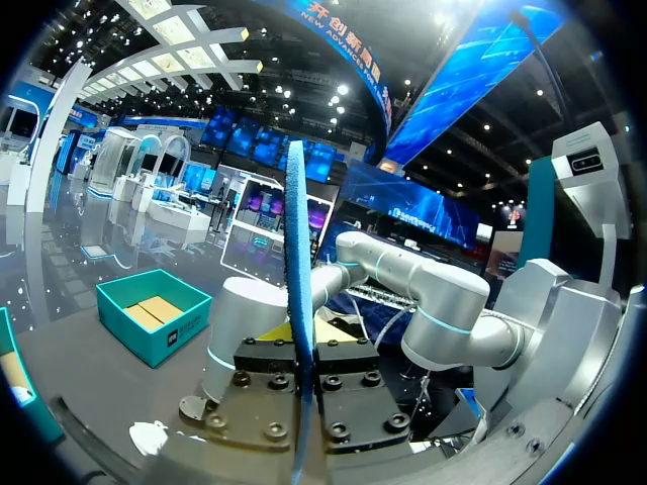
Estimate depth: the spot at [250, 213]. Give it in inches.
241 inches

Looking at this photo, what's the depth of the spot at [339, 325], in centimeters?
174 centimeters

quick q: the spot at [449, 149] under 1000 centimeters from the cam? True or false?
True

